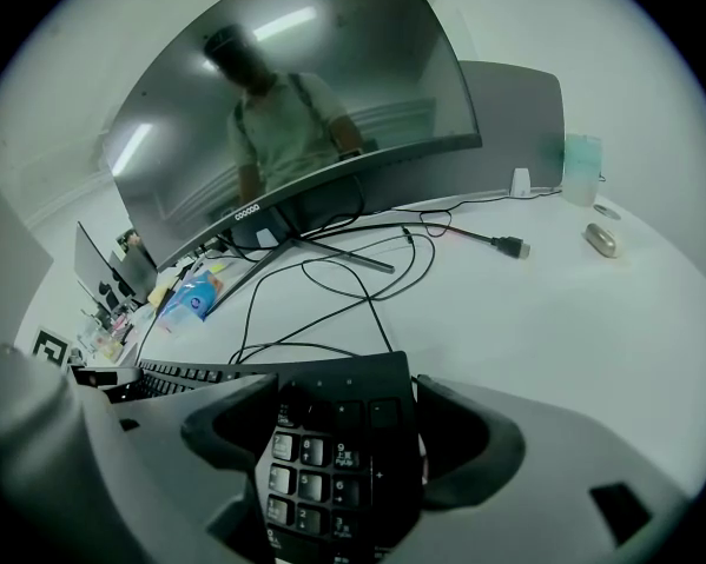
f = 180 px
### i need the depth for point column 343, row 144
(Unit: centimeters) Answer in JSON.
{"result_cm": 16.6}

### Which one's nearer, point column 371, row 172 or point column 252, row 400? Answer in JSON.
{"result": "point column 252, row 400"}

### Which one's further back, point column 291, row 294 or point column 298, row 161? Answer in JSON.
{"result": "point column 291, row 294"}

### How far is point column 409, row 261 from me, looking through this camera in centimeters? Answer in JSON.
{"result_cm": 20.1}

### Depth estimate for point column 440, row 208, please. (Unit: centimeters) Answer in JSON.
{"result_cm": 28.2}

